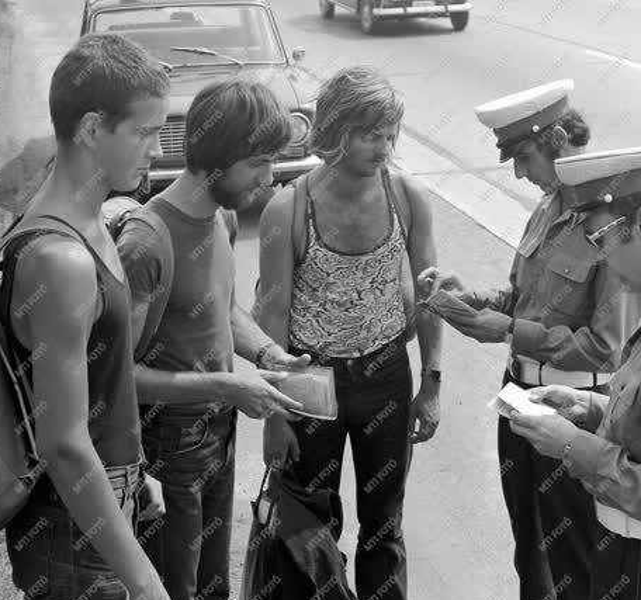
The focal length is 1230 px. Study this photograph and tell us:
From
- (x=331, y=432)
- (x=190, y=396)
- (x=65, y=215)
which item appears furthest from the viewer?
(x=331, y=432)

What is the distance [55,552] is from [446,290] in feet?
6.03

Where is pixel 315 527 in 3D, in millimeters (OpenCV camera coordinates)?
(-16, 763, 4147)

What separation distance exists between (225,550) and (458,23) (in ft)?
60.3

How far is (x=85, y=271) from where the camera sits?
105 inches

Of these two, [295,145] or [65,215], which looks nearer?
[65,215]

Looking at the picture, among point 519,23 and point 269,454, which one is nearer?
point 269,454

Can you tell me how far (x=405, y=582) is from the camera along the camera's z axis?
442 centimetres

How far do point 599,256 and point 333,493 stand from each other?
130 centimetres

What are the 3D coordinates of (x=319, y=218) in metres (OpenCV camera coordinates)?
(0.00, -0.27, 4.07)

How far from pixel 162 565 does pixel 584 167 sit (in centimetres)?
169

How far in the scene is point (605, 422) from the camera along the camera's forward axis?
3.20 meters

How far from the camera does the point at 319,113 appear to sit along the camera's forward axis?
3953 millimetres

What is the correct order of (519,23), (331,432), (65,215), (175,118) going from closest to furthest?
(65,215) < (331,432) < (175,118) < (519,23)

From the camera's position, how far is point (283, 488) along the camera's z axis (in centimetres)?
419

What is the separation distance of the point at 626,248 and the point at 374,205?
4.02 feet

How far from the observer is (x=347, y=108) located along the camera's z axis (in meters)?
3.84

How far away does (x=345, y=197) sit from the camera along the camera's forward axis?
4.07 meters

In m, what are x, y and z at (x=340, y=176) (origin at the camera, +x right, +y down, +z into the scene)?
(0.07, -0.41, 4.04)

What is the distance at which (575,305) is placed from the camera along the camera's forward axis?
3852 mm

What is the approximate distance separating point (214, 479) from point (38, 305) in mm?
1307

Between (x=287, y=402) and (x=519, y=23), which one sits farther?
(x=519, y=23)

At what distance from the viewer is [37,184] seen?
10.4ft
